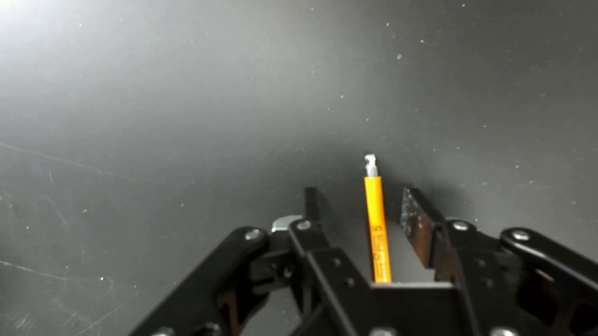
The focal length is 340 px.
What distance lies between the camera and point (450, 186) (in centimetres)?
17.3

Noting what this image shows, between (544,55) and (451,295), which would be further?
(544,55)

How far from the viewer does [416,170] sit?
174mm

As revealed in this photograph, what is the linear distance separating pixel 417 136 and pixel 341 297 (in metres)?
0.113

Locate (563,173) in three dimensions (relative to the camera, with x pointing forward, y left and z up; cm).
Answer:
(16.7, -12.8, -0.2)

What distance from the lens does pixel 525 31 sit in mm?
163

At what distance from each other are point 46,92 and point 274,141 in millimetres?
132

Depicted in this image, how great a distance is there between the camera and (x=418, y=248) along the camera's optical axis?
15.2 centimetres

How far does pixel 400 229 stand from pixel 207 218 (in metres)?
0.103

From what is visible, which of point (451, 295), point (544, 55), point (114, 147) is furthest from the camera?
point (114, 147)

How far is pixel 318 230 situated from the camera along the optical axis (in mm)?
124

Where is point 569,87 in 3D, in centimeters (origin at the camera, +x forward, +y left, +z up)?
(16.3, -12.8, 3.9)

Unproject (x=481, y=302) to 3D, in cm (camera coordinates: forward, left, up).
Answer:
(7.9, -4.2, -3.1)

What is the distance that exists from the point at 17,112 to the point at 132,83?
71mm

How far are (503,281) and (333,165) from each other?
0.330 feet

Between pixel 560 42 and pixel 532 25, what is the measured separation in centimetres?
1.5

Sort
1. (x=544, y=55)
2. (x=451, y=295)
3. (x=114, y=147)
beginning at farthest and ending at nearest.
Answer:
(x=114, y=147) → (x=544, y=55) → (x=451, y=295)

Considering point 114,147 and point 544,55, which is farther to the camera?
point 114,147

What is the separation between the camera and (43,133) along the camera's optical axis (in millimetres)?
193

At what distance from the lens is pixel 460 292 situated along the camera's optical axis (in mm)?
90

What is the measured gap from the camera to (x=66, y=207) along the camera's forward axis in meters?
0.196

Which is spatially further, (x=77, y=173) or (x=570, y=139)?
(x=77, y=173)

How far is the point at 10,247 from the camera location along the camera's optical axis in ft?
0.661
